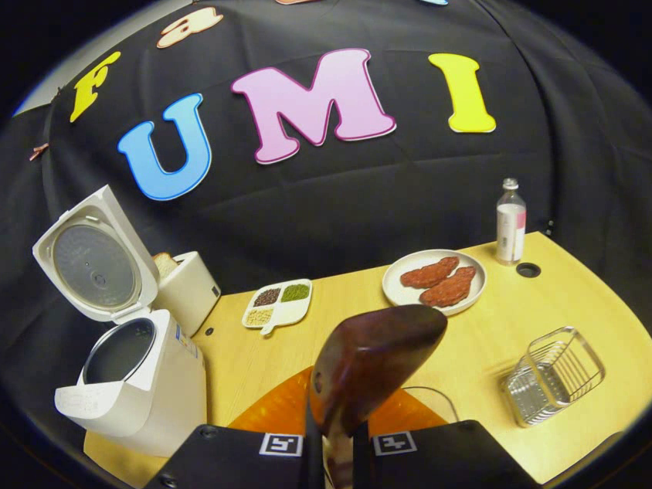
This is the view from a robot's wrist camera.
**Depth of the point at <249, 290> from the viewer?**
28.5 inches.

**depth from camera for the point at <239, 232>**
25.3 inches.

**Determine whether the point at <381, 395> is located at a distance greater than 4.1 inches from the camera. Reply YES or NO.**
NO.

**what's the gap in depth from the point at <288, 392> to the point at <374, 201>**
20.3 inches.

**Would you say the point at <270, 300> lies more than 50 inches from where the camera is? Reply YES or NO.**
NO.

